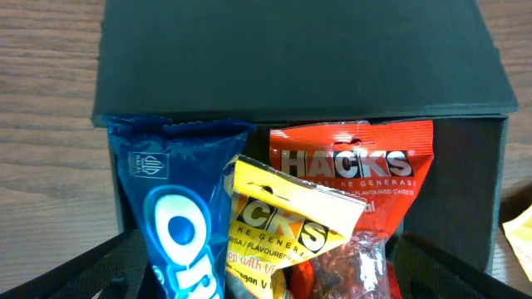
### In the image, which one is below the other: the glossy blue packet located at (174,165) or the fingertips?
In the image, the fingertips are below the glossy blue packet located at (174,165).

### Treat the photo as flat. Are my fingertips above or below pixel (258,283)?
In the photo, the fingertips are above pixel (258,283).

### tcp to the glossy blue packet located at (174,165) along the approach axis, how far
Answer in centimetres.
It's 1.9 centimetres.

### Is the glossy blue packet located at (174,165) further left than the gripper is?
Yep.

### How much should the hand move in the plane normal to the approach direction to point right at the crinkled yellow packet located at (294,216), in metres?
Move 0.016 metres right and 0.030 metres down.

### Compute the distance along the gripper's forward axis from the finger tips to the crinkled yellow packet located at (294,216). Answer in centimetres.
Around 5.2 centimetres to go.

